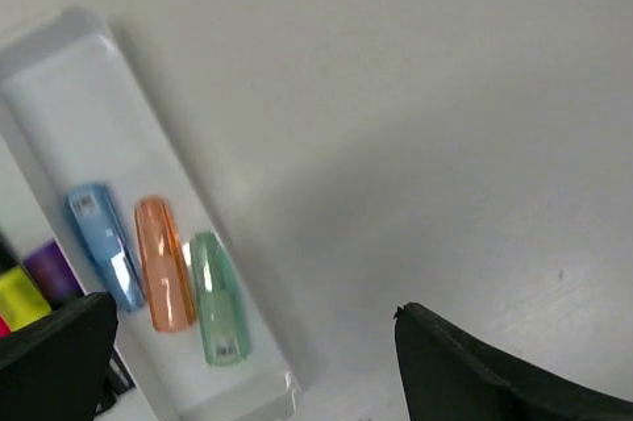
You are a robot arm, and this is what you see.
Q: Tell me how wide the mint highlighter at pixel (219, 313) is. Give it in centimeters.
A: About 2.8 cm across.
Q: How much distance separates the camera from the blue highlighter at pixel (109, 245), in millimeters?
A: 318 mm, roughly.
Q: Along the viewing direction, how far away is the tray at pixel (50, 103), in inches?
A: Close to 12.8 in.
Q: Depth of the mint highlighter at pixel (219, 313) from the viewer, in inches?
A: I'd say 13.0 in.
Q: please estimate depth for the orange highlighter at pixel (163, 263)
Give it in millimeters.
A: Its depth is about 315 mm.
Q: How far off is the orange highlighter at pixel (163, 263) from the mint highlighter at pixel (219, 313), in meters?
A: roughly 0.048 m
